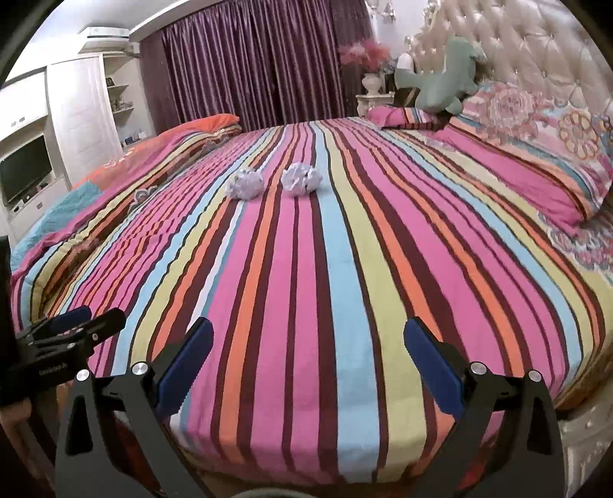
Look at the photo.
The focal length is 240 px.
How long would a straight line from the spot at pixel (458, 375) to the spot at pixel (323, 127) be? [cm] 124.2 centimetres
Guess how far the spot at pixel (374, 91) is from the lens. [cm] 165.4 centimetres
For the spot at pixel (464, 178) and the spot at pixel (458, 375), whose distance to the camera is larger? the spot at pixel (464, 178)
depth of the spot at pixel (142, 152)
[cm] 69.8 centimetres
